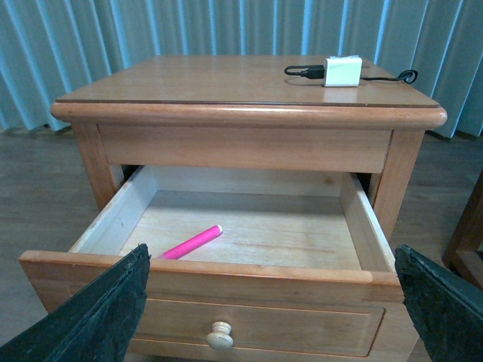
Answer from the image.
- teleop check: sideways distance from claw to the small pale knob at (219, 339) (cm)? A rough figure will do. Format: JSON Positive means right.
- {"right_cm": -3}
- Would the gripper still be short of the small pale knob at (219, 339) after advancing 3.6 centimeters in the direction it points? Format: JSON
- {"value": true}
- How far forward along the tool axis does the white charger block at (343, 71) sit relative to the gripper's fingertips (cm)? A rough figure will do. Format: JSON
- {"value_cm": 36}
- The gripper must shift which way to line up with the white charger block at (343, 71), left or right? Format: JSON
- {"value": "right"}
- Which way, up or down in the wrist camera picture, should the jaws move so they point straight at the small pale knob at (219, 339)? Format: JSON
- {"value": "down"}
